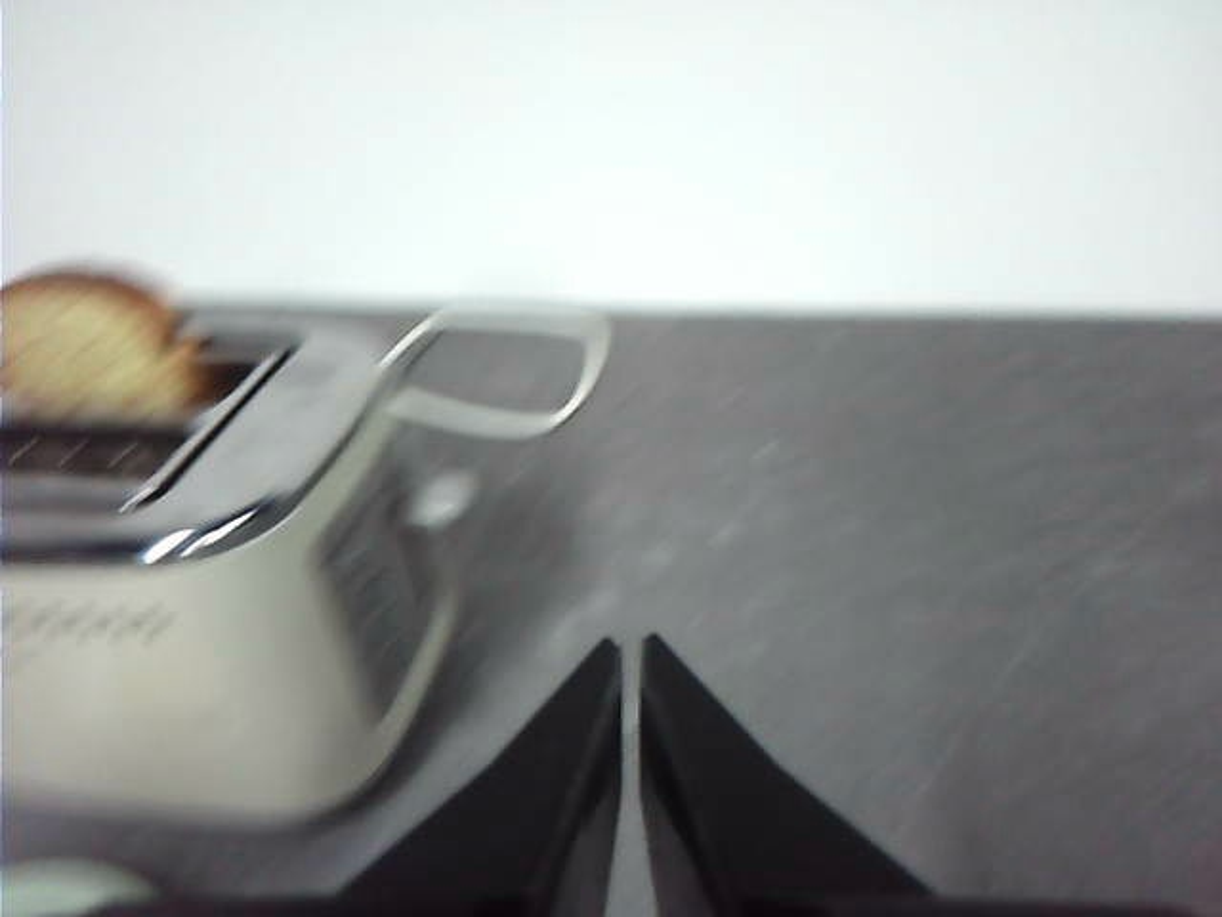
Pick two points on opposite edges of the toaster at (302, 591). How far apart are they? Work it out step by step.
Physical size ≈ 22.8 cm
Edges: (301, 819), (305, 320)
Size in pixels = √((305 - 301)² + (819 - 320)²) = 499 px
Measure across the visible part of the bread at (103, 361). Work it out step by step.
Physical size ≈ 6.4 cm
Edges: (103, 276), (103, 417)
Size in pixels = 417 - 276 = 141 px
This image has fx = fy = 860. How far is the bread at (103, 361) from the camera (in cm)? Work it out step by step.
Distance from the camera = focal length · physical size / size in pixels = 860 · 6.4 / 141 = 39.0 cm
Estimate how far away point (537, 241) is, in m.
0.738
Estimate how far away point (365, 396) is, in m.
0.361
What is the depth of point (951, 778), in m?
0.397
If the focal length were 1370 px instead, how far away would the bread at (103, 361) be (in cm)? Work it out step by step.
Distance from the camera = focal length · physical size / size in pixels = 1370 · 6.4 / 141 = 62.2 cm
